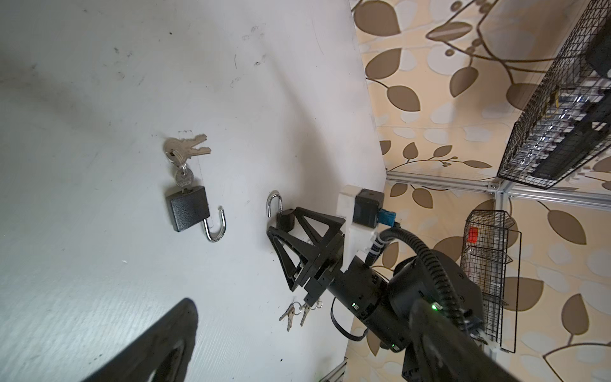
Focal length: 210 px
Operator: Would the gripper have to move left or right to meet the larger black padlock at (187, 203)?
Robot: Left
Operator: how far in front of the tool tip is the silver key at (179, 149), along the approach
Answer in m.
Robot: 0.11 meters
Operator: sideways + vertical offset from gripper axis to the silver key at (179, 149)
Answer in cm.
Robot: Left 10 centimeters; up 4 centimeters
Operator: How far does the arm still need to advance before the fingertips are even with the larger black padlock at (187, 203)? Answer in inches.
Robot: 4 inches
